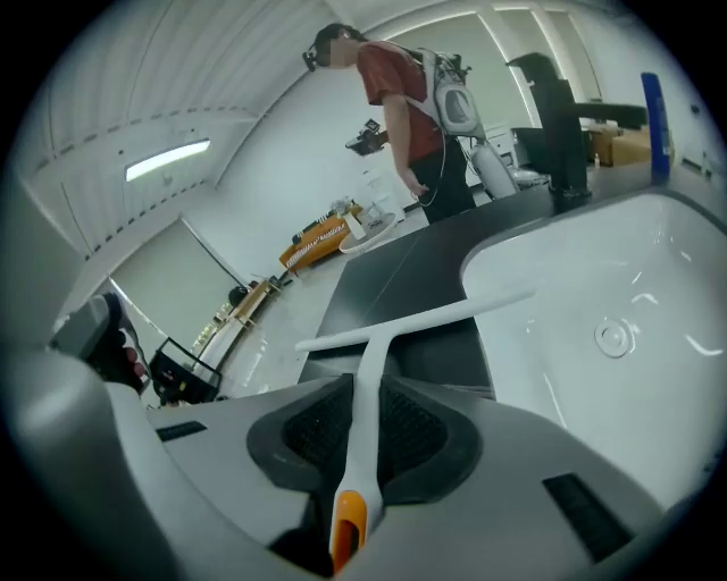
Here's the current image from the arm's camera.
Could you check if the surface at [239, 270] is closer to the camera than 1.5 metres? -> no
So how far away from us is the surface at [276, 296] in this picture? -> 328.9 centimetres
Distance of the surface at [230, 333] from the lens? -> 274.6 centimetres
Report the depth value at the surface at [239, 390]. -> 171.6 centimetres
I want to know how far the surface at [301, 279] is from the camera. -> 325.6 centimetres
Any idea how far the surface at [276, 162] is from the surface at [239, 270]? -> 224.7 centimetres
